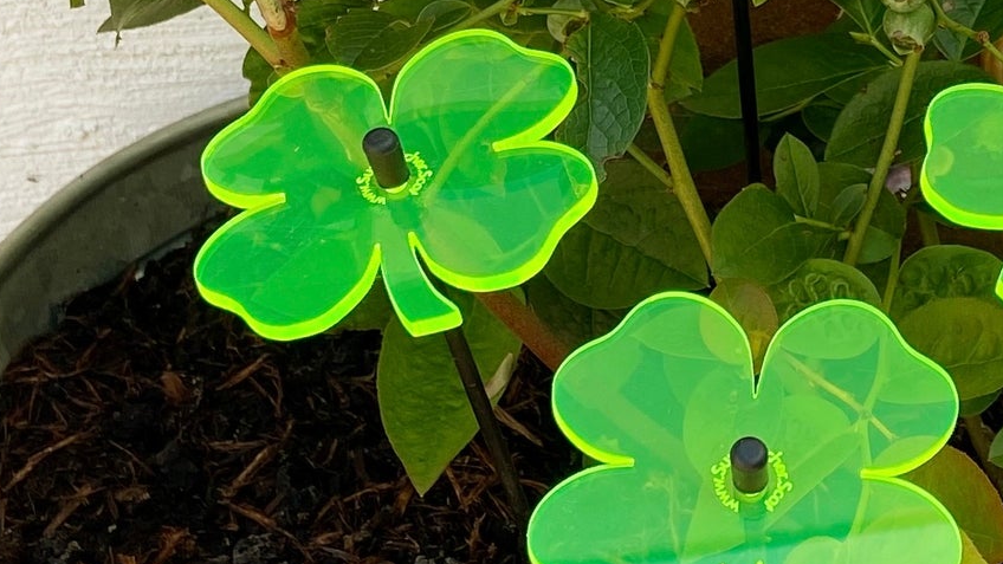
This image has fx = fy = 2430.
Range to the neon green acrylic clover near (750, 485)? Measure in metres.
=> 0.420 metres
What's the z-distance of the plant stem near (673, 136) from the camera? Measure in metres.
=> 0.505 metres
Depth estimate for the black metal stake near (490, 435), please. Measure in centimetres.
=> 48.0 centimetres
